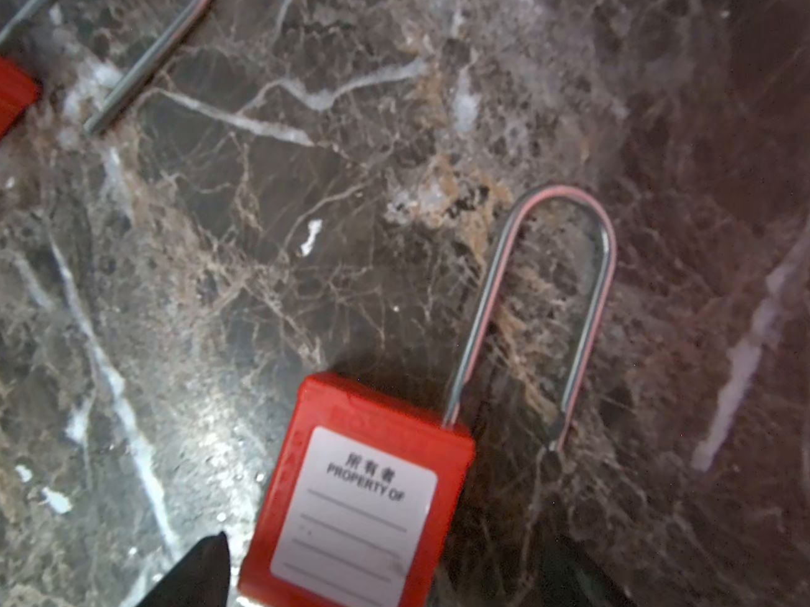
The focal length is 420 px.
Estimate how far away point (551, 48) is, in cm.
10.5
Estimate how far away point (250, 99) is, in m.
0.11
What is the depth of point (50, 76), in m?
0.12
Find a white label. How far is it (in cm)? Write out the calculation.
Pixel: (363, 494)
Edge pixels: (329, 599), (377, 450)
Apparent size = sqrt((377 - 329)**2 + (599 - 450)**2) = 157 px
Actual size ~ 3.1 cm
Depth = focal length * actual size / apparent size = 420 * 3.1 / 157 = 8.3 cm
